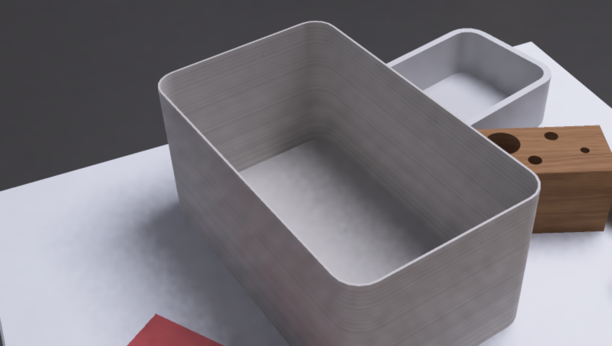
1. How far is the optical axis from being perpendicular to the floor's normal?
41 degrees
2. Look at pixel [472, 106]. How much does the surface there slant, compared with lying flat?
0 degrees
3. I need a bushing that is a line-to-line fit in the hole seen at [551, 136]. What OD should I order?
1.1 centimeters
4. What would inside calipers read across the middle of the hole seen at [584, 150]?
0.7 centimeters
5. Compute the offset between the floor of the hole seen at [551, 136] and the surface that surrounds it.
0.7 centimeters
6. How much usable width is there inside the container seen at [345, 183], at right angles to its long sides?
15.7 centimeters
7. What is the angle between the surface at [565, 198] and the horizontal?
90 degrees
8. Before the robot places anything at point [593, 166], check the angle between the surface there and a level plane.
0 degrees
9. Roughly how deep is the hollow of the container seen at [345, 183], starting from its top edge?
12.6 centimeters
